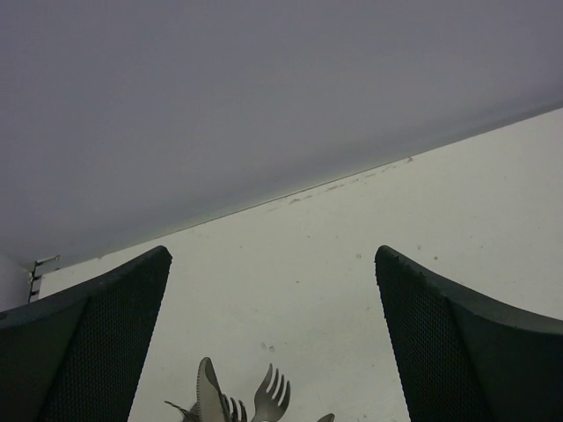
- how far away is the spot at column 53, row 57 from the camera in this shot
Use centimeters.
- 38.1 cm
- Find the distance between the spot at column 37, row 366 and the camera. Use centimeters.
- 7.1 cm
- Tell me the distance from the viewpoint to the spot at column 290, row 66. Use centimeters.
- 48.0 cm
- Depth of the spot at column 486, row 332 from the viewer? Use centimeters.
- 6.9 cm
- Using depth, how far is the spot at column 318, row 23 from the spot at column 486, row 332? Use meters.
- 0.471 m
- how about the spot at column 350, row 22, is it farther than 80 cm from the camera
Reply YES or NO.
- NO
